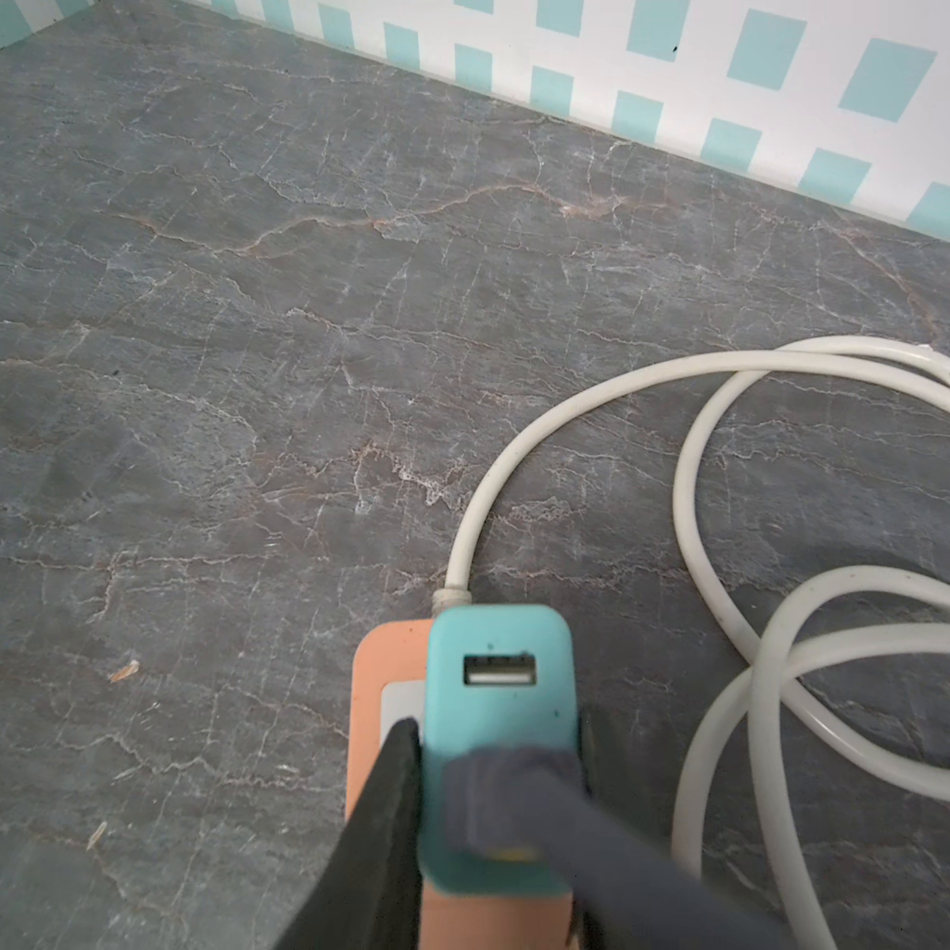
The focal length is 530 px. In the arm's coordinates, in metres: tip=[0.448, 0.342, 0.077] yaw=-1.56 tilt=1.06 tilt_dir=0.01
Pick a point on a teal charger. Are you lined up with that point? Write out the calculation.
Teal charger: pixel (491, 704)
Where the gripper would land if lowered vertically: (489, 763)
Error right in the picture ≈ 0.000 m
Error up in the picture ≈ 0.005 m
Picture right, in the arm's axes = (cos(yaw), sin(yaw)) = (cos(-1.56), sin(-1.56)) = (0.011, -1.000)
Picture up, in the arm's axes = (-sin(yaw), cos(yaw)) = (1.000, 0.011)
Move = error right × picture right + error up × picture up = 0.000 × (0.011, -1.000) + 0.005 × (1.000, 0.011) = (0.005, 0.000) m
Goal = tip + move = (0.448, 0.342) + (0.005, 0.000) = (0.453, 0.342) m
Length of the move = √(0.005² + 0.000²) = 0.005 m
Lined up (within 0.02 m)? 0.005 < 0.02, so yes
